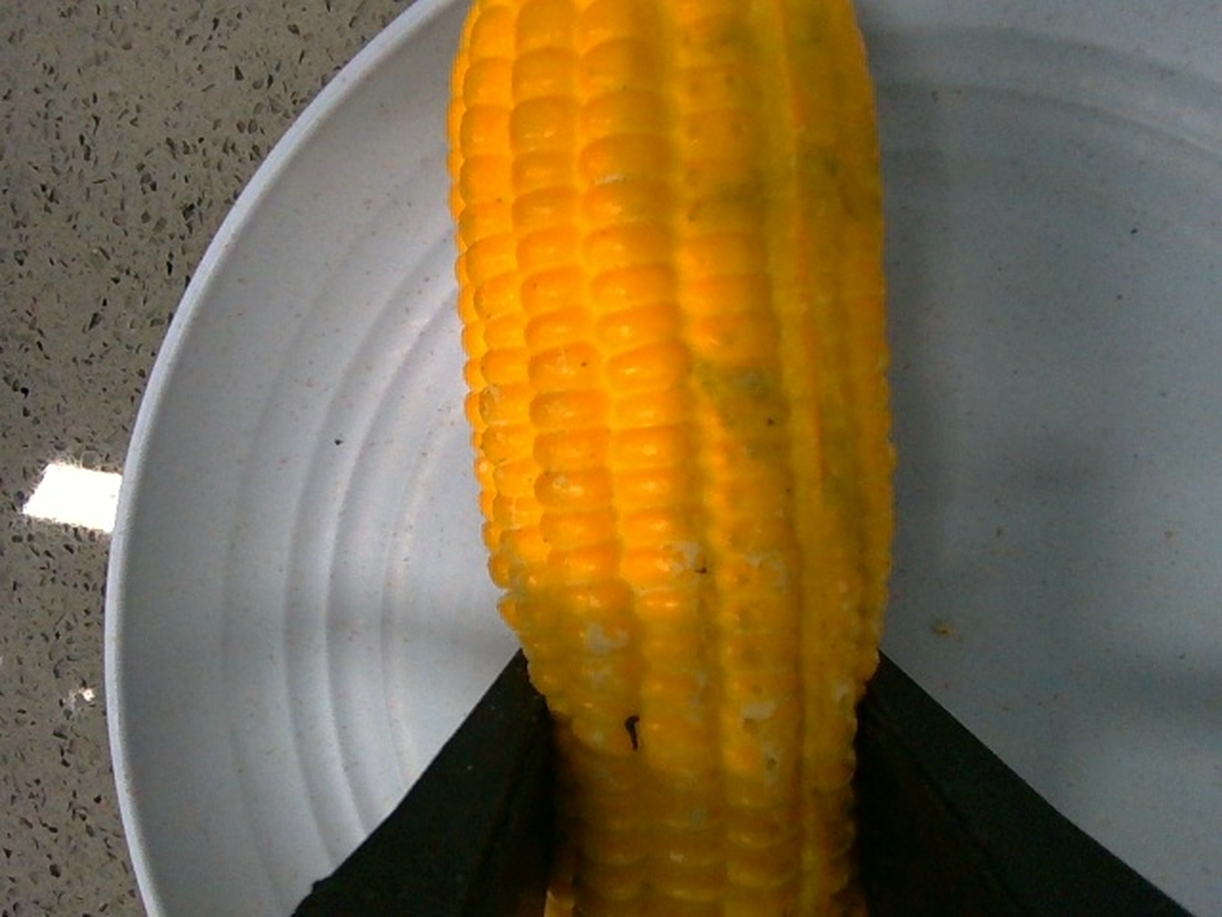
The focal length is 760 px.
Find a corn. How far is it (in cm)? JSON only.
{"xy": [669, 186], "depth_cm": 7.1}
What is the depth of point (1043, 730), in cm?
11.0
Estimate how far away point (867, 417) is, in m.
0.076
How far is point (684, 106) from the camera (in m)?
0.071
